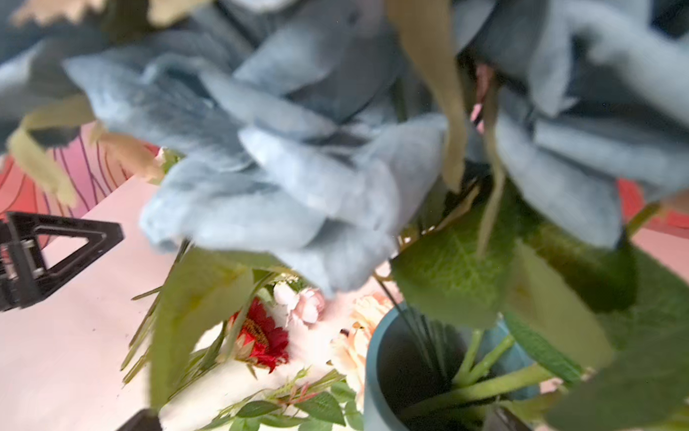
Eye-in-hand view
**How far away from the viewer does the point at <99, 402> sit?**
356 mm

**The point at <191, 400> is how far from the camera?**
350 mm

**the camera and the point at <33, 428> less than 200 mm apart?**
No

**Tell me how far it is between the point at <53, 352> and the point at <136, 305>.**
112 mm

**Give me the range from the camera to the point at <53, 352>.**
403 mm

